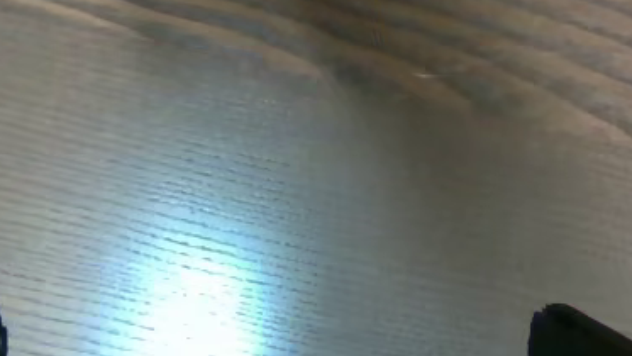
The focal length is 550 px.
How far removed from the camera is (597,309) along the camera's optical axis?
0.26 metres

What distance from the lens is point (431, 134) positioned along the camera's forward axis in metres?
0.23

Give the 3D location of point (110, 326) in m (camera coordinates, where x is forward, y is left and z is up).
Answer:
(0.234, 0.088, -0.063)

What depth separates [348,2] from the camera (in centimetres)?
22.0

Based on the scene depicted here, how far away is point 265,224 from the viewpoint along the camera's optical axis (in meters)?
0.23

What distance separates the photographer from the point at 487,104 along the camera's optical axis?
23.5 centimetres

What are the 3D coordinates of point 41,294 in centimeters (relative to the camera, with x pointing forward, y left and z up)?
(22.8, 11.7, -4.9)

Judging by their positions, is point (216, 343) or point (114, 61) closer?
point (114, 61)

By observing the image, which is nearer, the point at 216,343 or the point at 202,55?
the point at 202,55

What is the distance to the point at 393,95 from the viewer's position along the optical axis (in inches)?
9.04

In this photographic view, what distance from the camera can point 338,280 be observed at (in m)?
0.24

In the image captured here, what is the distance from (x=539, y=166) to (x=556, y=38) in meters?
0.05

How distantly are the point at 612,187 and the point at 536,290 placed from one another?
0.06 m

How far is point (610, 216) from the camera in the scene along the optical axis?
0.825 feet

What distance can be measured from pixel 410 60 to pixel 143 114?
0.11 meters

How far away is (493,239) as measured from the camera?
0.811ft

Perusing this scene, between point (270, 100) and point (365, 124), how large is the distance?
0.04m

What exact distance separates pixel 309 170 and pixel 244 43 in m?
0.06

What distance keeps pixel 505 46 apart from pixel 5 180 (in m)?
0.21

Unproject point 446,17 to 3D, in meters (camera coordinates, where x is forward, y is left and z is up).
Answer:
(0.226, -0.053, 0.066)
